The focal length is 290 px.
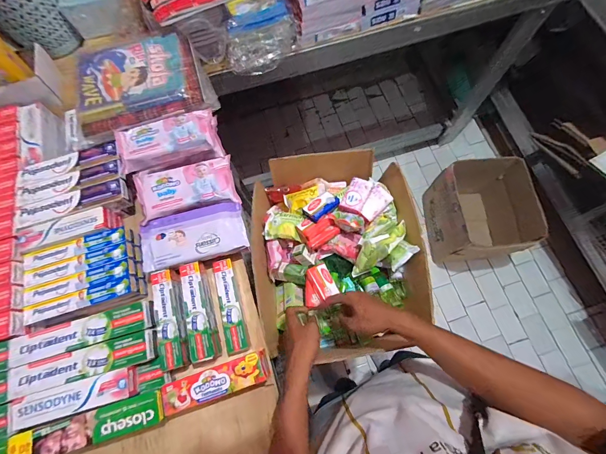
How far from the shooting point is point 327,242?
25.23 inches

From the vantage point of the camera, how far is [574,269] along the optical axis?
1.258 m

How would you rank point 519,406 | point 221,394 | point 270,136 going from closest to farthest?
point 519,406, point 221,394, point 270,136

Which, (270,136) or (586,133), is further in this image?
(270,136)

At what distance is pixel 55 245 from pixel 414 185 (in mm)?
1467

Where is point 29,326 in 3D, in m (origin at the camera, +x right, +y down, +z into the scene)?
(-0.485, 0.177, 0.521)

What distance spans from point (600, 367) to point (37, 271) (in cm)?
190.0

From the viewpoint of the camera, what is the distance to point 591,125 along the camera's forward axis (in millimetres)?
1030

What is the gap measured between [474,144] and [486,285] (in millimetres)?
691

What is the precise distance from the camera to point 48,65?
73.1 cm

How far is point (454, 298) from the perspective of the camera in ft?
4.256

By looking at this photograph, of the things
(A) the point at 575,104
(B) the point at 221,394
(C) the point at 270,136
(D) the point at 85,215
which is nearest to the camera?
(B) the point at 221,394

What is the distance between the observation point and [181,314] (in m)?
0.511

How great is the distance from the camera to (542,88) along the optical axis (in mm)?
1166

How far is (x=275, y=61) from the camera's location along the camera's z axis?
0.739 meters

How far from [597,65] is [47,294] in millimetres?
1562

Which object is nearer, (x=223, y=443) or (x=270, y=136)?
(x=223, y=443)

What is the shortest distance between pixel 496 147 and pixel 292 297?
148.4 cm

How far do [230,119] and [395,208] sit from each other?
3.663ft

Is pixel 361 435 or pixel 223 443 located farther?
pixel 223 443

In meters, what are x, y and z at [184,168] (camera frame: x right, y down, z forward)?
(-0.234, -0.115, 0.581)

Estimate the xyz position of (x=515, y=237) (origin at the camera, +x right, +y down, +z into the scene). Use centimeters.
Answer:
(89.1, 4.4, 123.4)

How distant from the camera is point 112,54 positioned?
2.034ft
